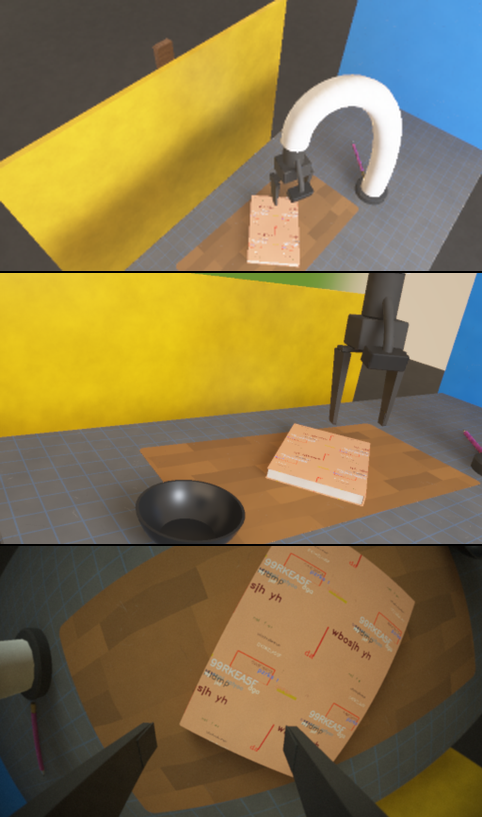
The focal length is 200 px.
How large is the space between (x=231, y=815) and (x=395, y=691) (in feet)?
0.696

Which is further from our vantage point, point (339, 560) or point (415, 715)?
point (415, 715)

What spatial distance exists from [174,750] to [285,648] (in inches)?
5.20

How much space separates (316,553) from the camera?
12.5 cm

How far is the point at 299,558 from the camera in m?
0.127

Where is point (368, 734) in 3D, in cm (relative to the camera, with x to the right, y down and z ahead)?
(12.3, 5.2, 16.7)

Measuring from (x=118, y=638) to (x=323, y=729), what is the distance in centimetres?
19.1

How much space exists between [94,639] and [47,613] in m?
0.096

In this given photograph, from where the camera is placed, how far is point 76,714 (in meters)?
0.175

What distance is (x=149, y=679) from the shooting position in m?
0.163

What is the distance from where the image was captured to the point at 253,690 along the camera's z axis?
14.7cm

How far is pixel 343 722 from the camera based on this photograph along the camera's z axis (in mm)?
149

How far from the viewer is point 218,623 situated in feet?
0.502

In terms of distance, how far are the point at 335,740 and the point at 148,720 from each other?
16.4 centimetres

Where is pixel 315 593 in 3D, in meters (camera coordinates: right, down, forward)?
(0.053, -0.063, 0.131)

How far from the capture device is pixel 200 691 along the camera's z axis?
14.8cm

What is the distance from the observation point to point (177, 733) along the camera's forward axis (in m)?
0.172

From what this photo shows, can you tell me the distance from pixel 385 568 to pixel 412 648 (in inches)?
3.22

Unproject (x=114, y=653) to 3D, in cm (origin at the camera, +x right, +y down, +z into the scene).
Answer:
(-11.5, -2.5, 16.0)

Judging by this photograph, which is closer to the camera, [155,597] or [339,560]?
[339,560]
